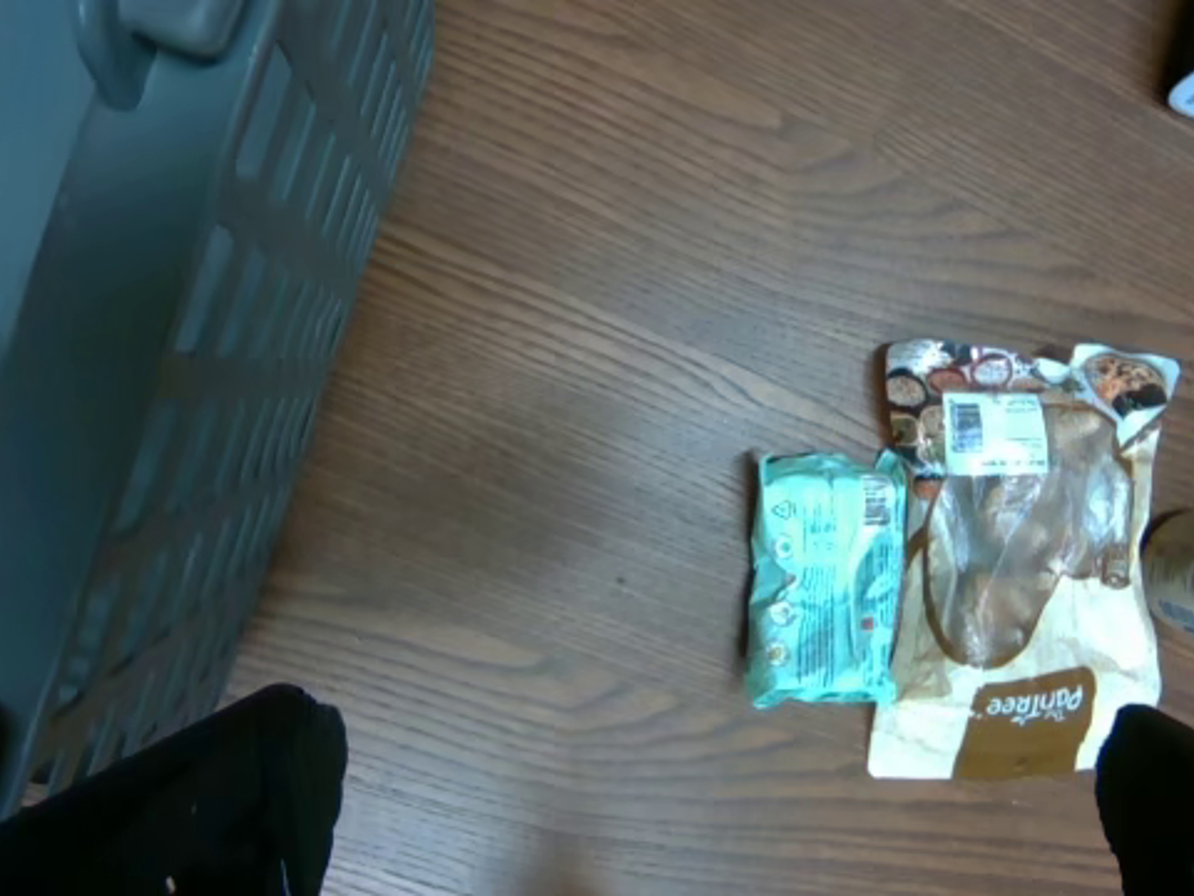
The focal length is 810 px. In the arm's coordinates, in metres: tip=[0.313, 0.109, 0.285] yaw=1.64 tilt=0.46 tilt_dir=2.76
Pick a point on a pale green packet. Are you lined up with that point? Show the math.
Pale green packet: at (832, 499)
Where the gripper would land: (582, 496)
Offset right in the image ≈ 0.114 m
Offset up in the image ≈ -0.001 m
Image right, in the arm's axes = (cos(yaw), sin(yaw)) = (cos(1.64), sin(1.64)) = (-0.069, 0.998)
Image up, in the arm's axes = (-sin(yaw), cos(yaw)) = (-0.998, -0.069)
Move = offset right × image right + offset up × image up = 0.114 × (-0.069, 0.998) + (-0.001) × (-0.998, -0.069) = (-0.007, 0.114) m
Target = tip + move = (0.313, 0.109) + (-0.007, 0.114) = (0.306, 0.223) m
Distance to move = √((-0.007)² + 0.114²) = 0.114 m
Lined up (within 0.02 m)? 0.114 ≥ 0.02, so no
